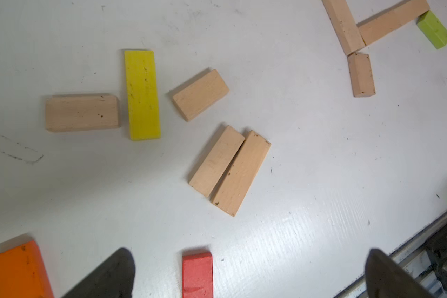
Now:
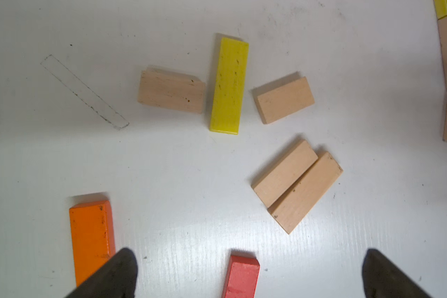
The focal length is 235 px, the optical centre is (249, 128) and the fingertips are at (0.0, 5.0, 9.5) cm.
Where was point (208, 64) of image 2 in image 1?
[118, 79]
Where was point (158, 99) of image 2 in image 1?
[69, 122]
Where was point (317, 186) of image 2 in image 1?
[250, 164]
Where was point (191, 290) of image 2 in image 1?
out of view
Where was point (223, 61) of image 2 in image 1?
[130, 72]
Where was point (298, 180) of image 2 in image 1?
[230, 164]
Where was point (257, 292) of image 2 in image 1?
[215, 283]
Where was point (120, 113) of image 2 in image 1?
[30, 147]
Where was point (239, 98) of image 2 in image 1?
[154, 102]
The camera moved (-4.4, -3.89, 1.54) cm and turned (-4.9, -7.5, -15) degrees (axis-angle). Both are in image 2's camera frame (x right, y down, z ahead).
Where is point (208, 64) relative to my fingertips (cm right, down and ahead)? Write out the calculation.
Match in image 1: (118, 79)
Lens distortion: small
Without the rotation = (118, 79) rotated by (4.9, 7.5, 15) degrees = (171, 34)
Shift in x = 171 − 208 = -37 px
Pixels from centre = 171 − 249 = -78 px
Depth = (focal length × move right − pixels from centre × move ahead) / shift = (235 × (-4.4) − (-78) × 1.54) / (-37) = (-1034 − (-120.12)) / (-37) = -913.88 / (-37) = 24.7 cm
Right of the camera ≈ -4.2 cm
Down from the camera ≈ -6.2 cm
Offset = (right, down, depth) − fingertips = (-4.2, -6.2, 24.7) − (0.0, 5.0, 9.5) = (-4.2, -11.2, 15.2) cm
Would the fingertips close on that exact spot? no
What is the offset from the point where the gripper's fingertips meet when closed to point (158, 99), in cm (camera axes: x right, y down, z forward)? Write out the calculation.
Match in image 1: (69, 122)
Lens distortion: small
Without the rotation = (69, 122) rotated by (4.9, 7.5, 15) degrees = (121, 64)
Shift in x = 121 − 158 = -37 px
Pixels from centre = 121 − 249 = -128 px
Depth = (focal length × move right − pixels from centre × move ahead) / shift = (235 × (-4.4) − (-128) × 1.54) / (-37) = (-1034 − (-197.12)) / (-37) = -836.88 / (-37) = 22.6 cm
Right of the camera ≈ -8.7 cm
Down from the camera ≈ -2.5 cm
Offset = (right, down, depth) − fingertips = (-8.7, -2.5, 22.6) − (0.0, 5.0, 9.5) = (-8.7, -7.5, 13.1) cm
Would the fingertips close on that exact spot? no
